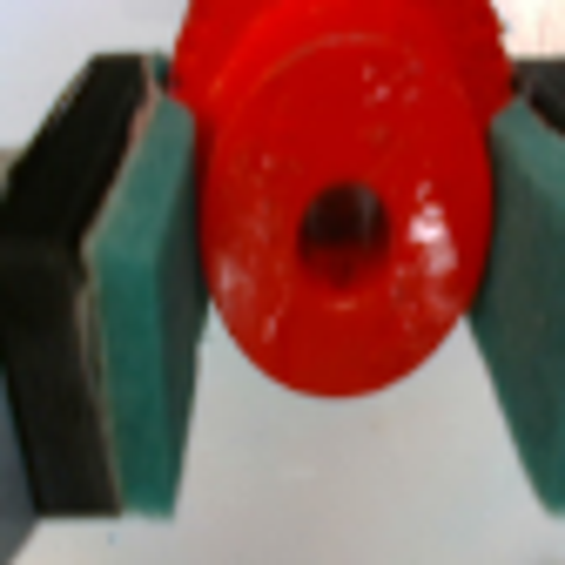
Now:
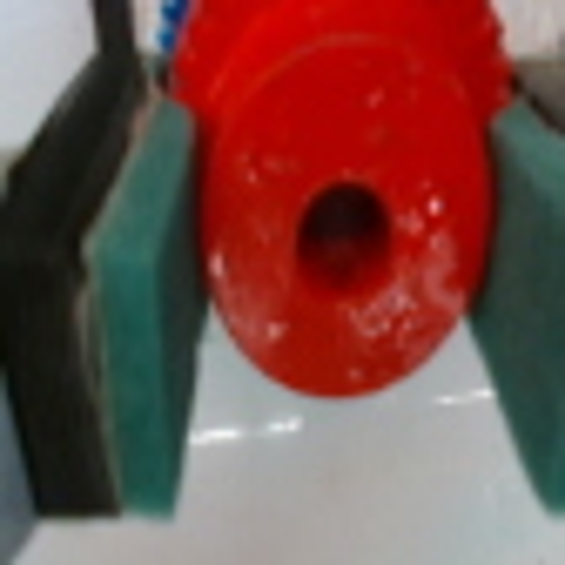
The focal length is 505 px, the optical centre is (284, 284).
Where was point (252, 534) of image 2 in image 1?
[283, 540]
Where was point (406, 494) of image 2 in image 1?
[433, 495]
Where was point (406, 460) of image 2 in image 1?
[434, 463]
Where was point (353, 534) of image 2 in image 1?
[381, 536]
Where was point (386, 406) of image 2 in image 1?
[416, 412]
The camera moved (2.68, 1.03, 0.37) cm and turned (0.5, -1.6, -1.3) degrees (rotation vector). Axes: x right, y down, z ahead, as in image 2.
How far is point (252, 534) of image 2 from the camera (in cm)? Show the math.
In image 1: (283, 540)
Lens distortion: too large to triangulate
Depth ≈ 32.6 cm
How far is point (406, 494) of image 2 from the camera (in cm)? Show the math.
In image 1: (433, 495)
Lens distortion: too large to triangulate
Depth ≈ 31.3 cm
